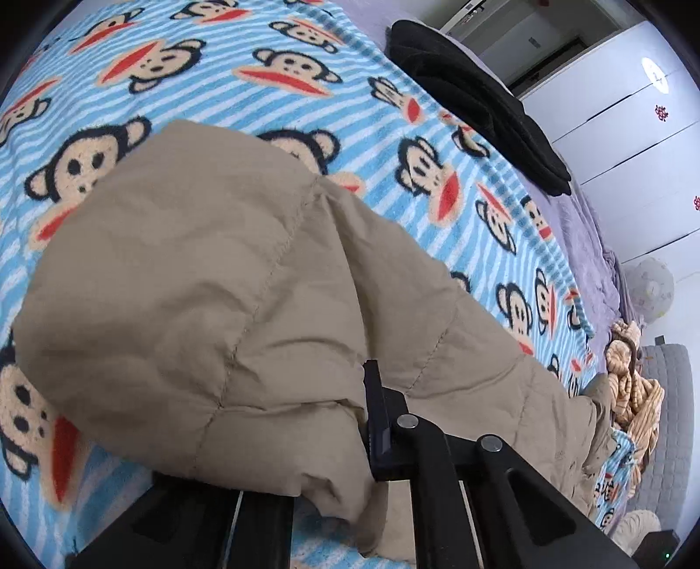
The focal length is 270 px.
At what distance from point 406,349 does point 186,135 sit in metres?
0.140

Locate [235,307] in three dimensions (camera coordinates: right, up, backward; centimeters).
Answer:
(-3.5, -0.2, -7.6)

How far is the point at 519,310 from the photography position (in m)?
0.201

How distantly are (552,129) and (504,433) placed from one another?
2171 millimetres

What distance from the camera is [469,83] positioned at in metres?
0.252

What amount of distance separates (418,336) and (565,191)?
58.2 cm

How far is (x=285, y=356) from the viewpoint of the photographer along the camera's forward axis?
78 millimetres

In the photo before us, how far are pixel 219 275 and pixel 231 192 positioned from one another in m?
0.035

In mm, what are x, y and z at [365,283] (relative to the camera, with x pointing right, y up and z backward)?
(5, 6, -114)

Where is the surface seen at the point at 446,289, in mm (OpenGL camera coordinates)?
(48, 5, -135)

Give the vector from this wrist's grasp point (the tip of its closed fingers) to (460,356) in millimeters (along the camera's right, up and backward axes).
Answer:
(59, 4, -5)

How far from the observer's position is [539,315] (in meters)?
0.239

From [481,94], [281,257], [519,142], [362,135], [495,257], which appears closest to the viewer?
[281,257]

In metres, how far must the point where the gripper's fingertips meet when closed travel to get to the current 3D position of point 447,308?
0.058

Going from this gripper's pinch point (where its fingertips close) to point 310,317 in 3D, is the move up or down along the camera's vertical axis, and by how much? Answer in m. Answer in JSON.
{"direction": "up", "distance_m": 0.029}

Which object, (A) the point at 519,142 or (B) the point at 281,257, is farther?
(A) the point at 519,142

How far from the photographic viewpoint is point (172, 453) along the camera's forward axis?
2.01 inches

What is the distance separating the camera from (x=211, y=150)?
8.7cm

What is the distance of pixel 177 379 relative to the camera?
0.060 m

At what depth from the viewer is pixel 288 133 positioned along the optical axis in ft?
0.417

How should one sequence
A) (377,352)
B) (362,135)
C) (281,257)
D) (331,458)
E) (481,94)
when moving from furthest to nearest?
(481,94) → (362,135) → (377,352) → (281,257) → (331,458)

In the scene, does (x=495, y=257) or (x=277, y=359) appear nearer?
(x=277, y=359)

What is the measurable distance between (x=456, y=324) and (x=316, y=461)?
10.3cm

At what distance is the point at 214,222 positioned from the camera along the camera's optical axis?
0.263ft

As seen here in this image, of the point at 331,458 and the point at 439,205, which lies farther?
the point at 439,205

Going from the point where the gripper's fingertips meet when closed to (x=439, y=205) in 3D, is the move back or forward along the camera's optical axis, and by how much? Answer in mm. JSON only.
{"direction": "forward", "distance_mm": 41}

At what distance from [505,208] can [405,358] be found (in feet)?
0.755
